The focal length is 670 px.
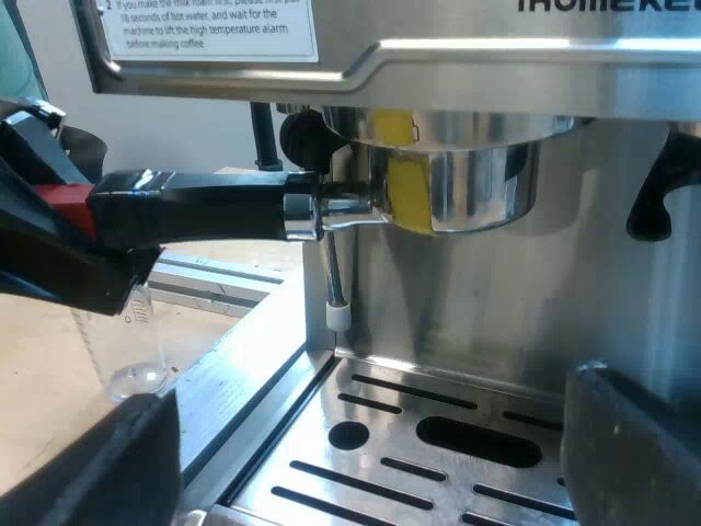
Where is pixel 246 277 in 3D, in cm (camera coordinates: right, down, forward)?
(-8.8, 0.2, 51.7)

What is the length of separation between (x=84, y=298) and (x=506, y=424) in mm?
188

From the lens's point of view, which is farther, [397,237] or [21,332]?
[21,332]

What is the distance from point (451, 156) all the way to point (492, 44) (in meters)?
0.055

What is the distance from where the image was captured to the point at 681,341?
28.2cm

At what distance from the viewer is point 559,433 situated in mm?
299

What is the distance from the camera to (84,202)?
0.797ft

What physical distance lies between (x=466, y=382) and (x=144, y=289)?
0.691 feet

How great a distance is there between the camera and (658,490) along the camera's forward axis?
3.31 inches

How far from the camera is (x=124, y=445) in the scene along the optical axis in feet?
0.277

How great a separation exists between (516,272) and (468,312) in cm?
3.4

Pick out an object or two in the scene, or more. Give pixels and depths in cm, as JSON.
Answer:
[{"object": "round metal holder", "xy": [460, 186], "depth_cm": 21.0}, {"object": "black red-ended handle", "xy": [197, 205], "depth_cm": 24.1}, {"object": "steel espresso machine", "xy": [493, 66], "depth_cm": 15.3}]

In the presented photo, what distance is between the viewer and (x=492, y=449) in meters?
0.295

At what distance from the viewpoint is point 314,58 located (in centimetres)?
17.1

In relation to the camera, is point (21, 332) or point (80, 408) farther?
point (21, 332)

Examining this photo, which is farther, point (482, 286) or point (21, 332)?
point (21, 332)

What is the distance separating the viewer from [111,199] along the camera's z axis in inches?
9.47

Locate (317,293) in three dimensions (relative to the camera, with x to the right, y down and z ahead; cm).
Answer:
(-2.4, 0.9, 36.0)
